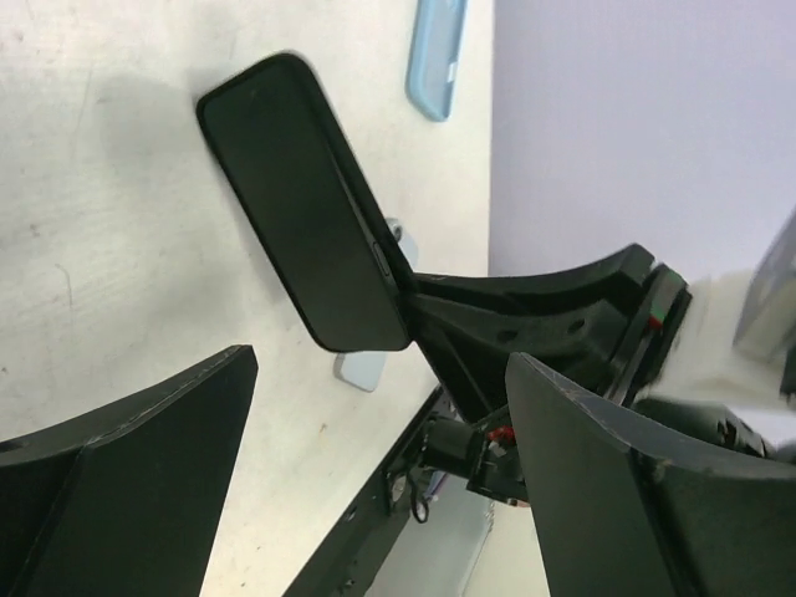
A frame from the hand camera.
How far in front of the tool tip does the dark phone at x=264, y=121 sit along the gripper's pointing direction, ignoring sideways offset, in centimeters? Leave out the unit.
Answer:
12.4
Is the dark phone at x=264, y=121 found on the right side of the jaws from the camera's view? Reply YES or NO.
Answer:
NO
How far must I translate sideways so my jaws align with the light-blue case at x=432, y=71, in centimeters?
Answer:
3.3 to the right
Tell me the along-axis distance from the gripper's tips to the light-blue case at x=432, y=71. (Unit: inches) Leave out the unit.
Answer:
14.5
